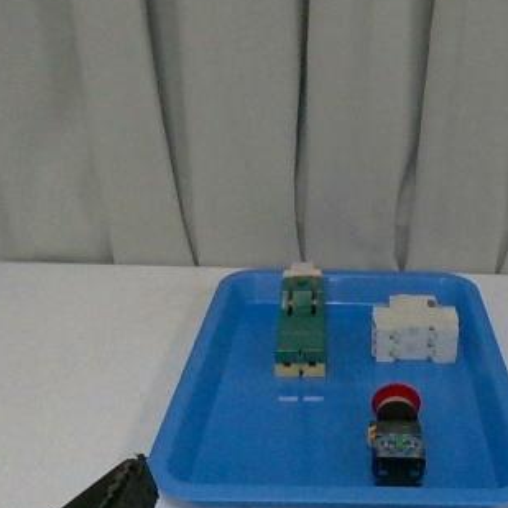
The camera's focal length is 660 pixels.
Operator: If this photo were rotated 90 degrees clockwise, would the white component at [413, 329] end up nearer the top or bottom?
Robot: bottom
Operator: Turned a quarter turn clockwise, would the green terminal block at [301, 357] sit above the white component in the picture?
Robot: yes
